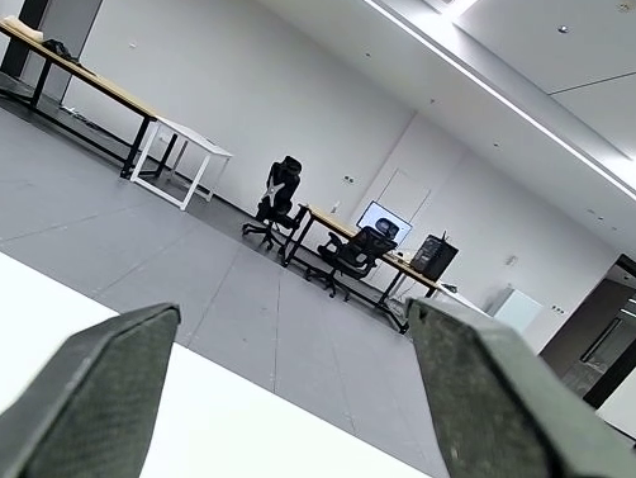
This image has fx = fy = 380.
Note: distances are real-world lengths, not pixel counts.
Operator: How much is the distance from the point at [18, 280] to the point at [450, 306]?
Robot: Estimated: 44 centimeters.
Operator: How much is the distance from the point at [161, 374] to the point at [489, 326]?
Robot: Estimated: 7 centimeters.
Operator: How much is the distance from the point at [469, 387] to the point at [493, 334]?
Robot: Estimated: 1 centimeter.
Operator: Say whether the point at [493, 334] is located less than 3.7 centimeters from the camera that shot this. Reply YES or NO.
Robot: NO
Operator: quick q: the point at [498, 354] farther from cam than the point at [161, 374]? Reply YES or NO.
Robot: NO
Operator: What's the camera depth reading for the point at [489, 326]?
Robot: The camera is 7 centimeters from the point at [489, 326].
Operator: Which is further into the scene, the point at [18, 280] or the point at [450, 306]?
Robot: That's the point at [18, 280].
